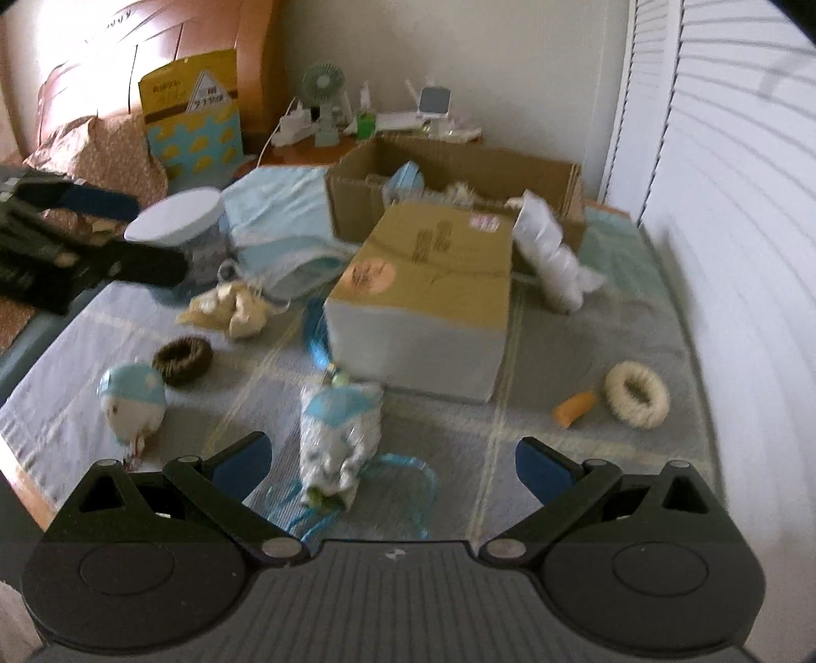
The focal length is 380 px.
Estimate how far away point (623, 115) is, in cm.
62.4
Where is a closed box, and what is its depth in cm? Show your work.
Position in the image: (429, 286)
Opposite edges: (339, 280), (508, 313)
Apparent size = sqrt((508 - 339)^2 + (313 - 280)^2) = 172 px
Physical size: about 9.2 cm
Depth = focal length * physical size / apparent size = 380 * 9.2 / 172 = 20.3 cm
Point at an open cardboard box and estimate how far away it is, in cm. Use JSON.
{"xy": [459, 169], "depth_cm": 37.8}
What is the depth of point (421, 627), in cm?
3.9
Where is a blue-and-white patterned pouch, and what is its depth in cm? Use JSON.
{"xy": [339, 444], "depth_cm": 17.5}
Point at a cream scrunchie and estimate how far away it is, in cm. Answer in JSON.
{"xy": [638, 393], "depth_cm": 20.7}
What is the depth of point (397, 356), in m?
0.206
